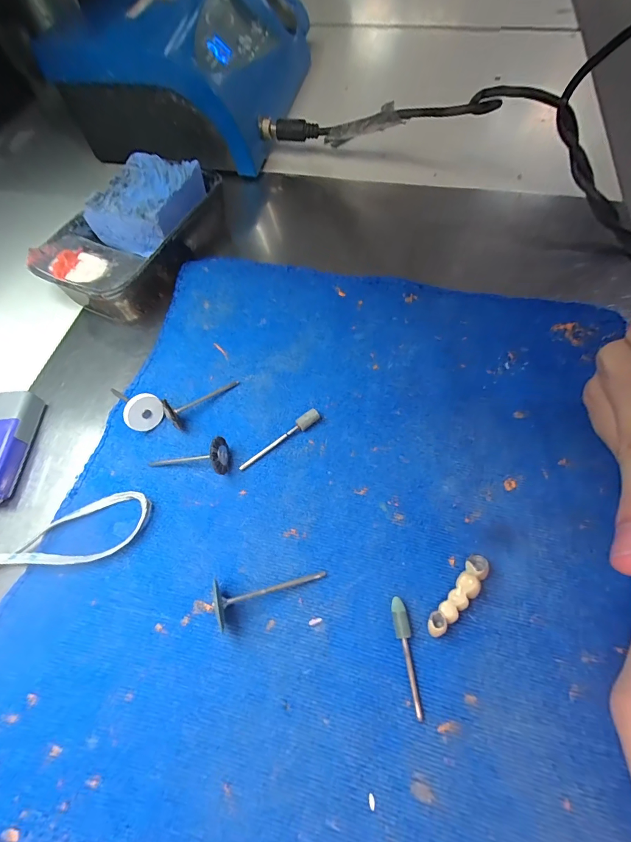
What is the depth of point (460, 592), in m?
0.148
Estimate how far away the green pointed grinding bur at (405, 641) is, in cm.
14.5
